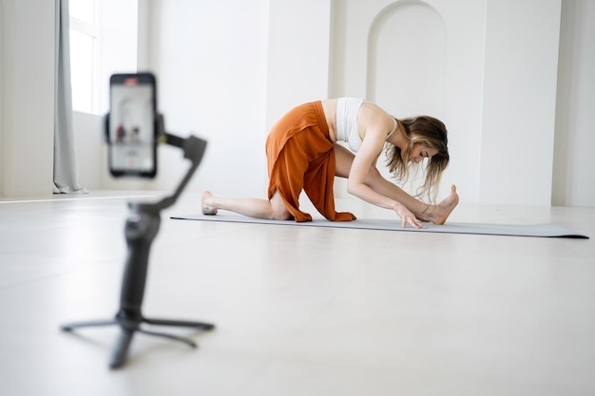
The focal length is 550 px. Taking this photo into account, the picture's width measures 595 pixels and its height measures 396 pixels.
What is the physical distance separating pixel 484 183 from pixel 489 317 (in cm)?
554

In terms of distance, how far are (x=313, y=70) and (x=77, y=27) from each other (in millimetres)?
2674

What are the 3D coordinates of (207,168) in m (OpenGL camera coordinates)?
(-1.14, 0.37, -6.97)

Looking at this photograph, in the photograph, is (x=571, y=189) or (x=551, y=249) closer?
(x=551, y=249)

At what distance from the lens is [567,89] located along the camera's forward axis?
19.9 ft

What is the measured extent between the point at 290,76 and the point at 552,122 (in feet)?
9.62

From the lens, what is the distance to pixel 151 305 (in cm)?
89

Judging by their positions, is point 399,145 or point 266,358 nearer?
point 266,358

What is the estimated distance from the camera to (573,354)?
692 millimetres

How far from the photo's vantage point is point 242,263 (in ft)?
4.35

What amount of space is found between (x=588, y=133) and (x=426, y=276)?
568 cm

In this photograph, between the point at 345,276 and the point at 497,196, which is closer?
the point at 345,276

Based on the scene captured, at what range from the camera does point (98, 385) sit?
56 cm

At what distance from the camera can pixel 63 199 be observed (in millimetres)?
3975

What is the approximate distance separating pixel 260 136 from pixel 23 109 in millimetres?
2987

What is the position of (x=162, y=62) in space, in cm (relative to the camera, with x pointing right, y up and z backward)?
(-178, 178, -723)

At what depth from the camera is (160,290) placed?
100 centimetres

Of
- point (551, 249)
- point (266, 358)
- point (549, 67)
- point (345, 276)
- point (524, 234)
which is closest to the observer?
point (266, 358)

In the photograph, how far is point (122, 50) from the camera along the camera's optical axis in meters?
6.84

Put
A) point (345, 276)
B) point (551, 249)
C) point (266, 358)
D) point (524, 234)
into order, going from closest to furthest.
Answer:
point (266, 358) → point (345, 276) → point (551, 249) → point (524, 234)

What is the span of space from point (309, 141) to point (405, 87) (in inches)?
173

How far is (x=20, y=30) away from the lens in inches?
168

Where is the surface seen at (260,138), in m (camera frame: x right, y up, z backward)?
(-0.45, 0.74, -6.81)
